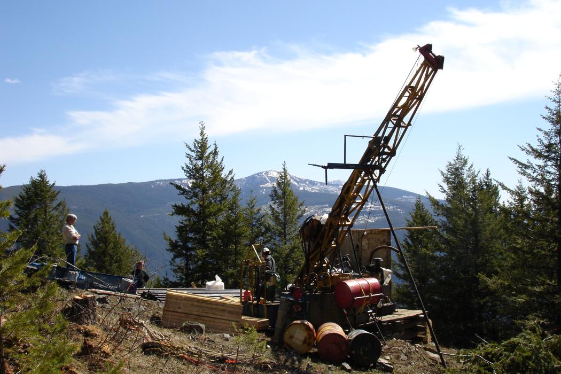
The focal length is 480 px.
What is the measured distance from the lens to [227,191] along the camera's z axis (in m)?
32.7

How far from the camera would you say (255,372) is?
28.5ft

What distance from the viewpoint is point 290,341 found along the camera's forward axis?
10.7 m

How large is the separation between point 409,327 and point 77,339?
973 cm

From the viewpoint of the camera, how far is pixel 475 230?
25.2 metres

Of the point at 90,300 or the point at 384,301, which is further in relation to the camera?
the point at 384,301

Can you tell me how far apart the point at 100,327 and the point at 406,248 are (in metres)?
27.9

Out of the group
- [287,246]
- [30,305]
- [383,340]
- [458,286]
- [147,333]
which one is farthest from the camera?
[287,246]

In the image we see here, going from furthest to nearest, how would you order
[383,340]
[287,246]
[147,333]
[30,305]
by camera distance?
[287,246], [383,340], [147,333], [30,305]

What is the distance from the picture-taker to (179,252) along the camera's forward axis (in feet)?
94.6

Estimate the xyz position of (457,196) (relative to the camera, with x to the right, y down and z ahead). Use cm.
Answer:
(1007, 53, 2728)

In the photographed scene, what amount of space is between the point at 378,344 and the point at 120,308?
6359 millimetres

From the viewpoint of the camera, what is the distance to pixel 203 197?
29500 mm

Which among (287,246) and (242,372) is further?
(287,246)

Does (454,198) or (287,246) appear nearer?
(454,198)

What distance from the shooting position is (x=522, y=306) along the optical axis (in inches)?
698

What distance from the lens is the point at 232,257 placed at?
30328 millimetres

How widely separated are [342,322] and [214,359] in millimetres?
4522

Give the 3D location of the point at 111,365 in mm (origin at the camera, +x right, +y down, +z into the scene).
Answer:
(-2352, 2486, 6656)

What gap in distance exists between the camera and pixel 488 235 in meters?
25.0

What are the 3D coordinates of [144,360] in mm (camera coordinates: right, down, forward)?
(-2338, 2981, 8227)

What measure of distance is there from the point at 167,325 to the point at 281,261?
20.4 meters

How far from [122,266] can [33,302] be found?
3704 cm
